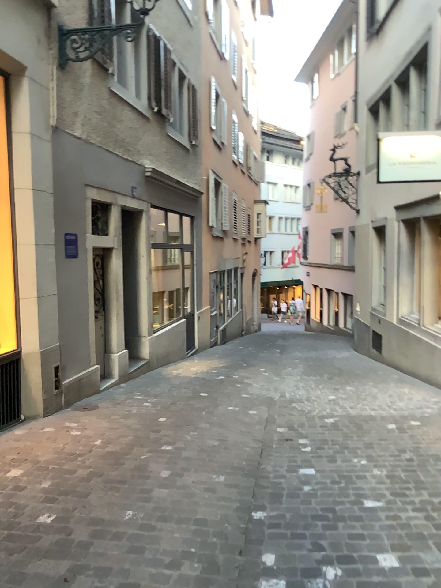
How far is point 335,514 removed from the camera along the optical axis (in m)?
2.86

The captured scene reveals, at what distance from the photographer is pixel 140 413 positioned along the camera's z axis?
495cm

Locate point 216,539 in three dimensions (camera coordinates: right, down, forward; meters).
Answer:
(-0.02, 1.33, 2.57)

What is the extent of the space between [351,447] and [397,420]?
1.00 m

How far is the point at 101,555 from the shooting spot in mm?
2385

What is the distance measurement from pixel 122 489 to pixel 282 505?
3.38ft

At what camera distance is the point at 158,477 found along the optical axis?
11.0 feet

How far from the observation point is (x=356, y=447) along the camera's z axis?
4.00 meters

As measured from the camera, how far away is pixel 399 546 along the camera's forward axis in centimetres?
250

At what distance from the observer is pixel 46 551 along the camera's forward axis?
7.92ft

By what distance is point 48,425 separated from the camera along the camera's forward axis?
4496 millimetres

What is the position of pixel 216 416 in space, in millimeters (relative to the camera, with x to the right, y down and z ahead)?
(-37, 1313, 4984)

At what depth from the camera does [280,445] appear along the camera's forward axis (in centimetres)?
411

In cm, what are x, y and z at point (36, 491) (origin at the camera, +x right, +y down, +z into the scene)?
(-116, 129, 308)
